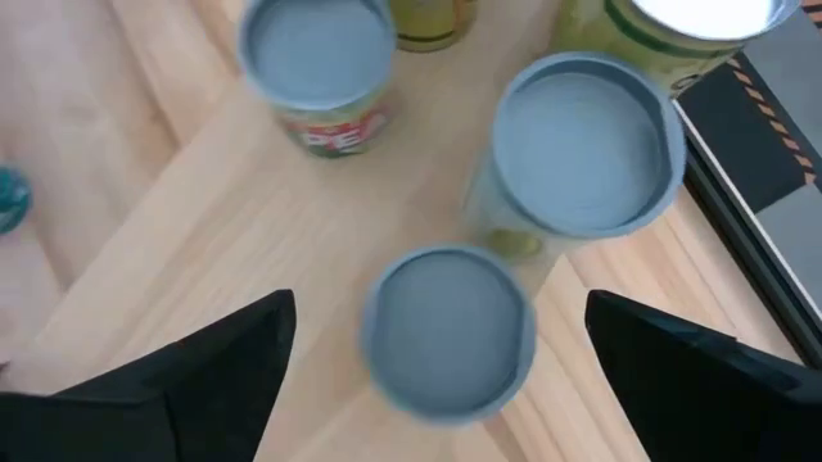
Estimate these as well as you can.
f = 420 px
> how much further forward from fingertips to the grey round lid @ (450, 334)
No need to be exact.
The grey round lid @ (450, 334) is 37mm ahead.
> left or right to line up w/ the teal can?
For the teal can, it's left.
> How deep is the teal can relative to the fingertips, in the gripper's pointing direction? No need to be exact.
242mm.
> How far do I shift left or right to line up with the grey round lid @ (450, 334)? No need to be exact.
5mm right, approximately.
